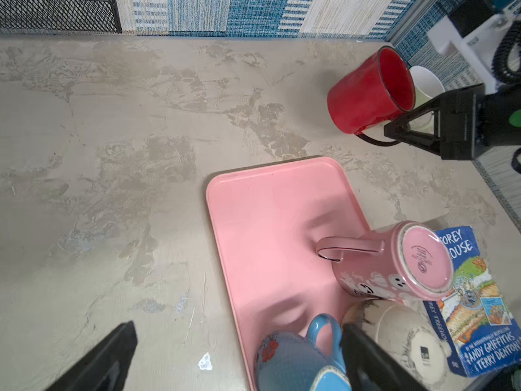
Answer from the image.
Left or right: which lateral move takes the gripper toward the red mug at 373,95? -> right
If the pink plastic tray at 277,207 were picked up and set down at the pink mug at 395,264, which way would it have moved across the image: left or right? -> right
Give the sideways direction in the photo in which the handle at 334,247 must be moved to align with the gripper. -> left
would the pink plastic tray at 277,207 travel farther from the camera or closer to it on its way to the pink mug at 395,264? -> closer
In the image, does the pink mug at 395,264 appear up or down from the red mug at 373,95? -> down
